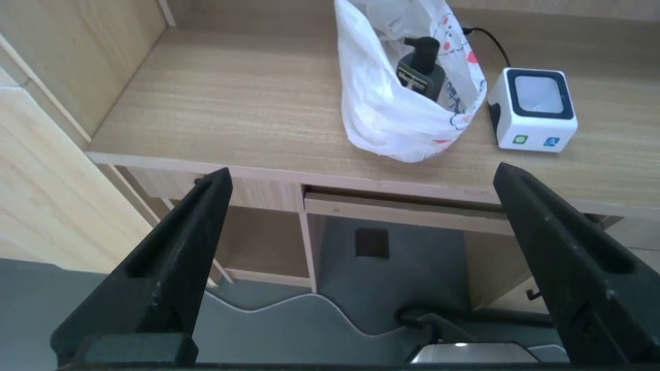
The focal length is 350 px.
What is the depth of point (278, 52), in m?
0.635
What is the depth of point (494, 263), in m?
0.929
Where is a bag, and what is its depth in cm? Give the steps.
Position in the image: (404, 127)
Endpoints: (343, 83), (483, 73)
Size in pixels = sqrt((483 - 343)^2 + (83 - 73)^2) = 140 px
Real size ≈ 19.2 cm
Depth = focal length * real size / size in pixels = 350 * 19.2 / 140 = 48.0 cm
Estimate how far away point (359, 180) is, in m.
0.483
